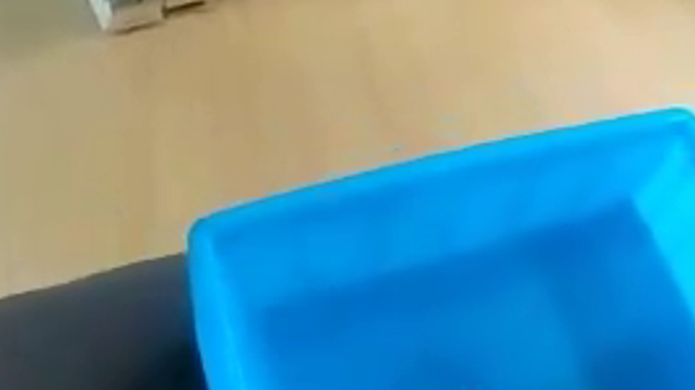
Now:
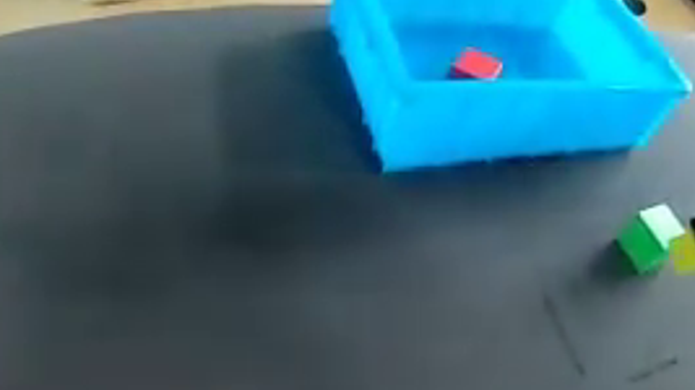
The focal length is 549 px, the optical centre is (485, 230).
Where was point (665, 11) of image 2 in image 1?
out of view
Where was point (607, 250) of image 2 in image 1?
out of view
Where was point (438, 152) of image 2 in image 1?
out of view
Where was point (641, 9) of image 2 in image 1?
out of view
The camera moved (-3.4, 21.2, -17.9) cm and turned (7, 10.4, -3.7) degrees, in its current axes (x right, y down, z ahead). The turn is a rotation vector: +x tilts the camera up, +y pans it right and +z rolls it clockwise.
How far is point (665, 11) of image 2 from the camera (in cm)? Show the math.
Same point in image 1: out of view, so can't triangulate
Depth by eye ≈ 242.5 cm
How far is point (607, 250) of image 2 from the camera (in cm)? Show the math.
Same point in image 1: out of view, so can't triangulate
Depth by eye ≈ 34.8 cm
